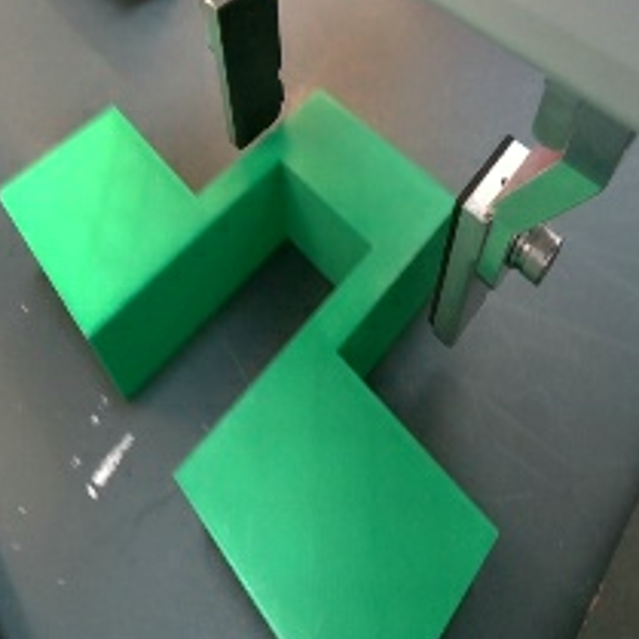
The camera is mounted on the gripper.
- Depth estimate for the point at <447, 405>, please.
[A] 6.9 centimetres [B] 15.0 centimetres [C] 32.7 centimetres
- B
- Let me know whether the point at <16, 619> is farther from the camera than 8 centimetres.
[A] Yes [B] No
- A
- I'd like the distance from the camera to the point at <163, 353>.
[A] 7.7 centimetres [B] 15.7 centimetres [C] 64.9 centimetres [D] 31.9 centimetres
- B
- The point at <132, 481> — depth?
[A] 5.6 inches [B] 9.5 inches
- A
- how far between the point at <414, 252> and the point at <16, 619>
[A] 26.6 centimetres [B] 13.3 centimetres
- B
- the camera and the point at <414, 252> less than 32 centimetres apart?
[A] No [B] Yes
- B
